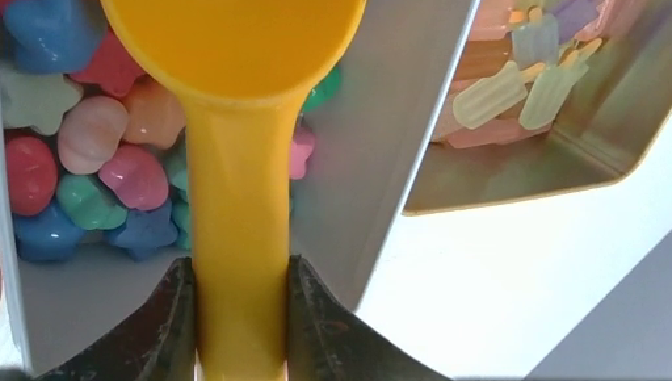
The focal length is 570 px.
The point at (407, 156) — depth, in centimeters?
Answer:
The point at (407, 156) sits about 15.3 centimeters away.
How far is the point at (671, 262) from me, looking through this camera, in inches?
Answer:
It's about 17.8 inches away.
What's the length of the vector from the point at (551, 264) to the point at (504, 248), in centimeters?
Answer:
5.3 centimeters
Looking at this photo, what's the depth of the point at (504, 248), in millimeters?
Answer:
The depth is 318 millimeters.
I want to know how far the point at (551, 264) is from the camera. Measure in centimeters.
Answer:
Somewhere near 35.5 centimeters.
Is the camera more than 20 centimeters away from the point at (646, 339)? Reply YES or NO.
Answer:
YES.
